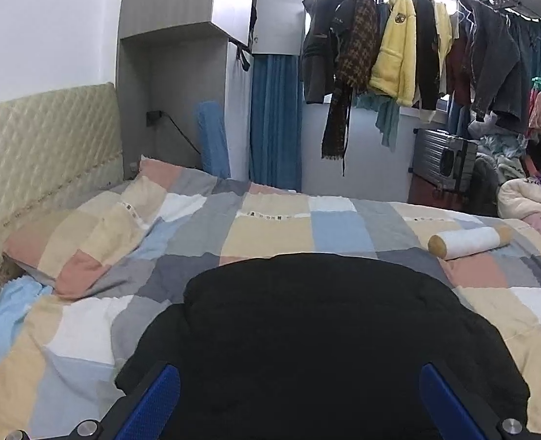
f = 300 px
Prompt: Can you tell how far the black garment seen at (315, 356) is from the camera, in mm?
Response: 285

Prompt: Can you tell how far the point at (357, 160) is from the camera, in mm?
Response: 2511

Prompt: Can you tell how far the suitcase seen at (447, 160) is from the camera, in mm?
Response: 1856

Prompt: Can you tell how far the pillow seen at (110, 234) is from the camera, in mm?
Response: 757

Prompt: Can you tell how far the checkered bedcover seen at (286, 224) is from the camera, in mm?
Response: 935

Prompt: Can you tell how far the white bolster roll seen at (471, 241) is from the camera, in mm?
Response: 749

